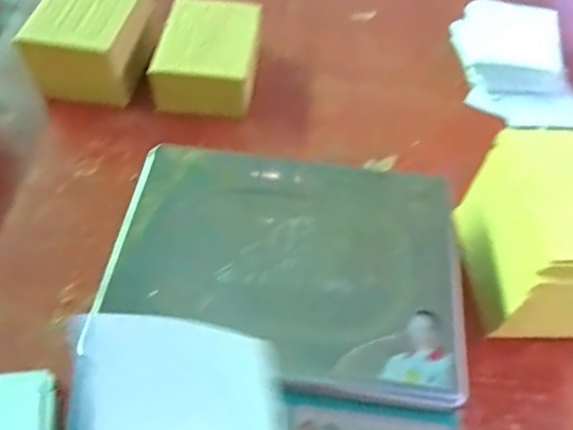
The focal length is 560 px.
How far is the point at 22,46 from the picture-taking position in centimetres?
66.9

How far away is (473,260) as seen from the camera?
56.7cm

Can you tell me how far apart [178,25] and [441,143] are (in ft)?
1.218

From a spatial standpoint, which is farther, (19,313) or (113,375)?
(19,313)

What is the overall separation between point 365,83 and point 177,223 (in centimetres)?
42.8

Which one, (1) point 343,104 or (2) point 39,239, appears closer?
(2) point 39,239

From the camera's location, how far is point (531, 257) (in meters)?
0.545

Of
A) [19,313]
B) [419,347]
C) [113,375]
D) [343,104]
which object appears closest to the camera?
[113,375]

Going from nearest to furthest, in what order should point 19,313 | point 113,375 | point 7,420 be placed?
point 113,375 < point 7,420 < point 19,313

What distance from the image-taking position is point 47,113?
0.724 meters

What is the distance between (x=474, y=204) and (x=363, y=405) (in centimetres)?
25.7

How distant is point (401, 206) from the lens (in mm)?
509

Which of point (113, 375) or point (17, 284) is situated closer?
point (113, 375)

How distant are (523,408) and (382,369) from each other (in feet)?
0.594

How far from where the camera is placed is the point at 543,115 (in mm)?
741

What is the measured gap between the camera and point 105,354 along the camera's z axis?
30.5 centimetres

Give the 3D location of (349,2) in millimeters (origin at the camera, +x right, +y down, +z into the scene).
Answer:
(98, -331, 885)

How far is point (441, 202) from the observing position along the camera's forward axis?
507 mm

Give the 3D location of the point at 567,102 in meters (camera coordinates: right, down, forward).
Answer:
(0.371, -0.147, 0.742)

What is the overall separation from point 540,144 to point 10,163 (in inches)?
23.13

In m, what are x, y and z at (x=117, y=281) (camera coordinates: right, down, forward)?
(-0.141, 0.055, 0.463)

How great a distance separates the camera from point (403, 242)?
493 millimetres

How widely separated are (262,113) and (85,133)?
0.734 feet
